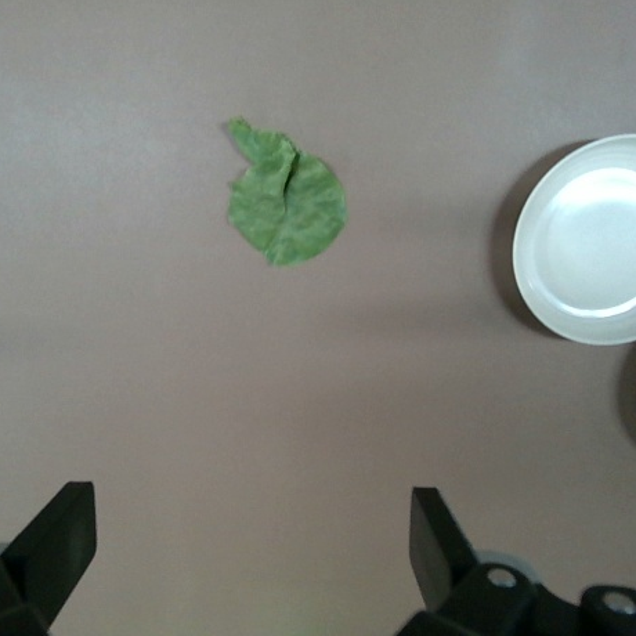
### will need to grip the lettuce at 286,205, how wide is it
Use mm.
107 millimetres, roughly.

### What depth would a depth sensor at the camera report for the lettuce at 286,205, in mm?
512 millimetres.

